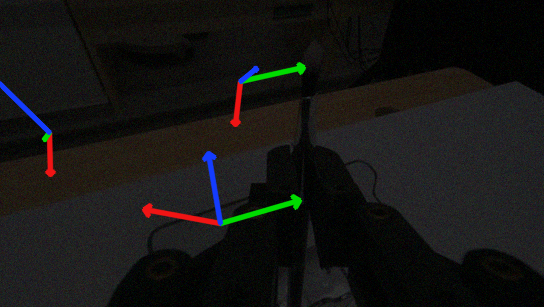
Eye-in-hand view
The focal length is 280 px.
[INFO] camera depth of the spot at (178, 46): 161.4 cm
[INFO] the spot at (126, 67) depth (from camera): 160.5 cm
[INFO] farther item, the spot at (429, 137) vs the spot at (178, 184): the spot at (429, 137)
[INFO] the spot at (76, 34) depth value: 102.4 cm
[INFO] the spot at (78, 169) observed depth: 30.6 cm
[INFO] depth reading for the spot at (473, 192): 29.1 cm
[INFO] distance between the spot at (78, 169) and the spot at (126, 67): 153.6 cm
